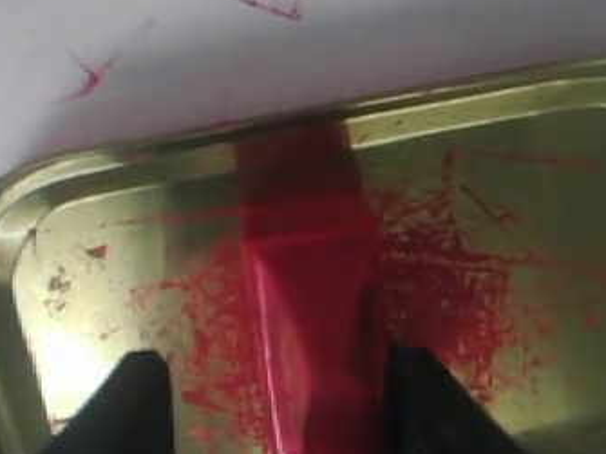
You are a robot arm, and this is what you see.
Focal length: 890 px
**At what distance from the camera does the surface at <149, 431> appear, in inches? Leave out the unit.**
3.7

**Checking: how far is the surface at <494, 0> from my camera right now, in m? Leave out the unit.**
0.144

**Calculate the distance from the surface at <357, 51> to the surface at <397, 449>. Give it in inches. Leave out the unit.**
2.7

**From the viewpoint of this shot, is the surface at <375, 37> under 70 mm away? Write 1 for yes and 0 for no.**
0

